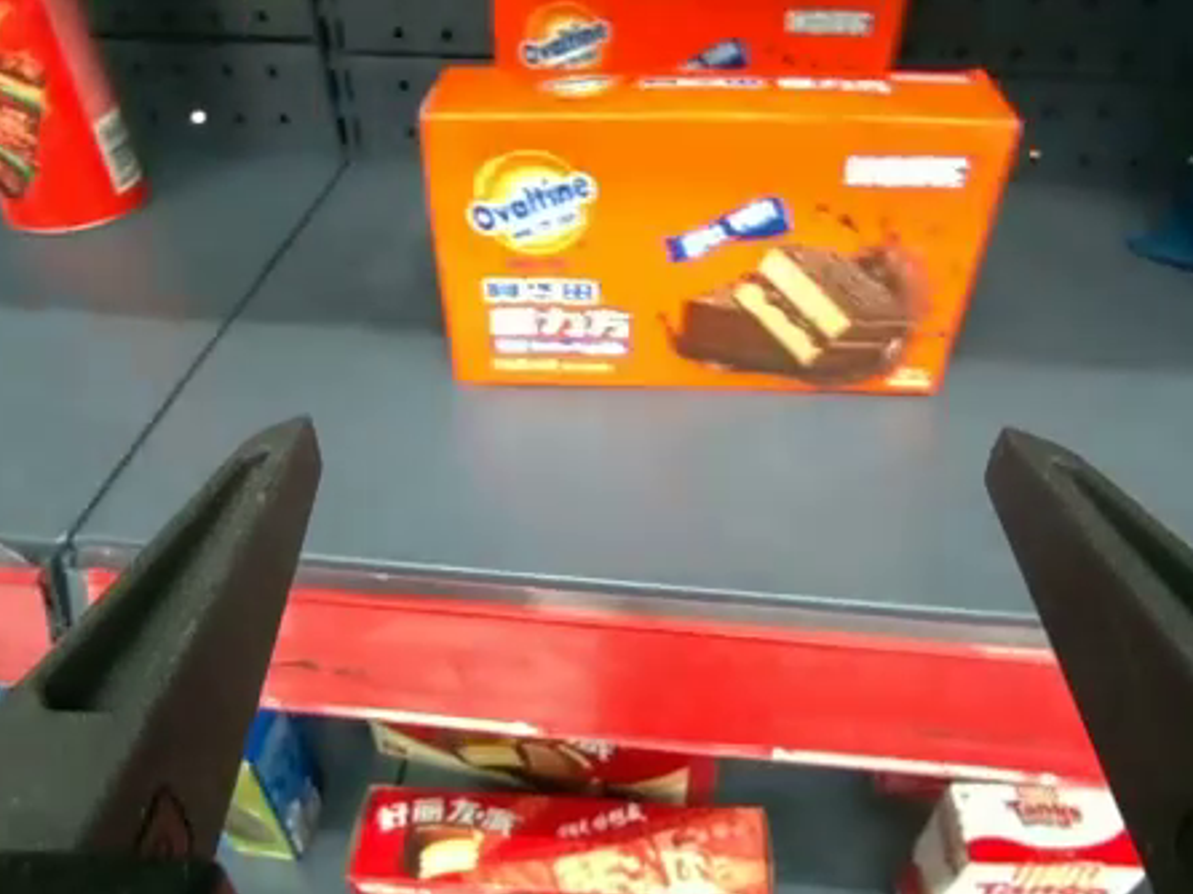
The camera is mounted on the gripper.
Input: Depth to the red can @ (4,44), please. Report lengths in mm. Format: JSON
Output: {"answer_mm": 358}
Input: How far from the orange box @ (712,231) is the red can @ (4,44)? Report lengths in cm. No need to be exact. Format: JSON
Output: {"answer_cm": 31}
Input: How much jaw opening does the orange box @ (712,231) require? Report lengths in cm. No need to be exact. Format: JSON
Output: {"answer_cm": 11}
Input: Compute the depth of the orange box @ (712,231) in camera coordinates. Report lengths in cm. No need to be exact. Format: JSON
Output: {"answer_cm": 30}
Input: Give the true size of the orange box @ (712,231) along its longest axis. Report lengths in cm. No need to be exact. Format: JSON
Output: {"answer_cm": 19}
